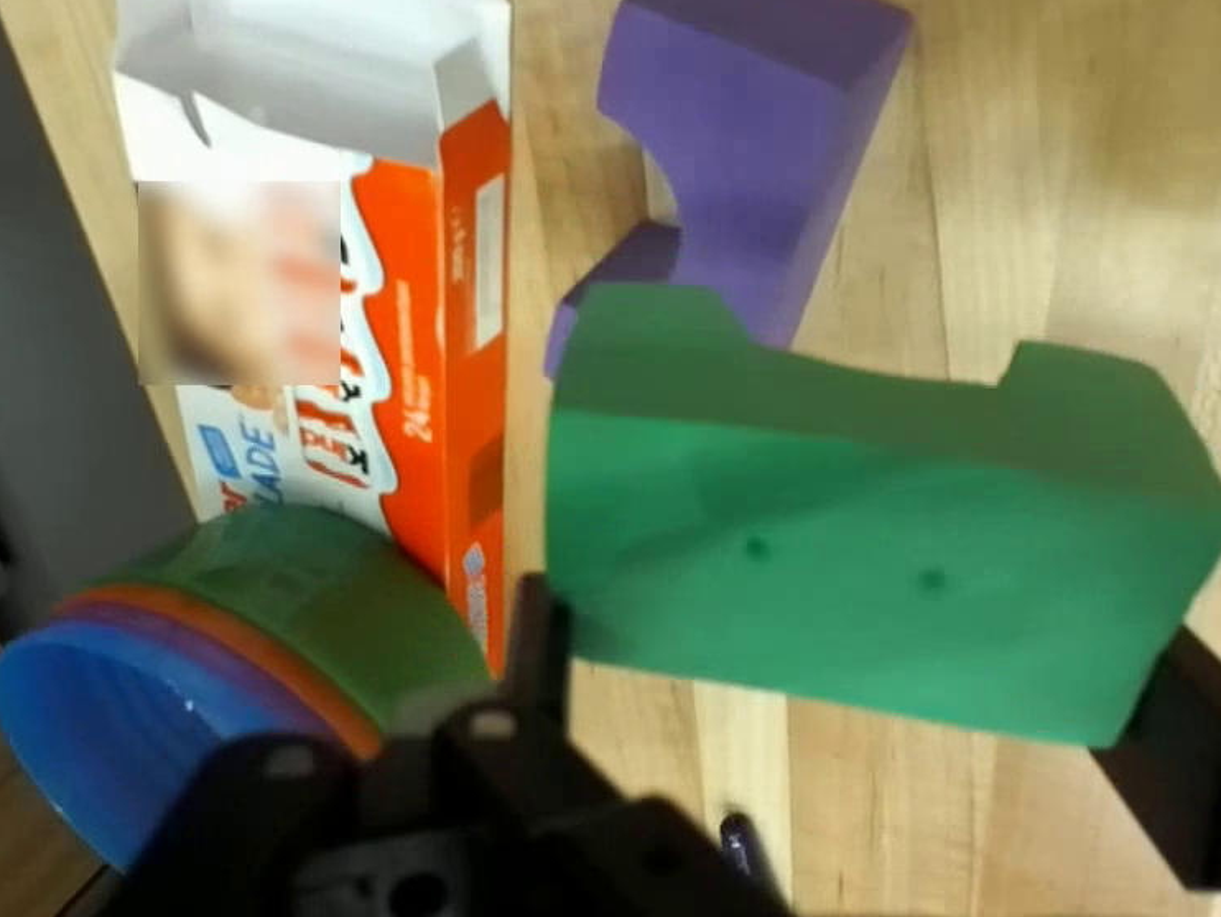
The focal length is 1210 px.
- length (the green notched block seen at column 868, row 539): 2.9 inches.
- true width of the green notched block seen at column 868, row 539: 1.6 inches.
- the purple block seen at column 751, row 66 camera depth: 6.8 inches.
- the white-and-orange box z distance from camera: 9.9 inches.
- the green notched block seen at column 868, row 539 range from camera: 5.3 inches.
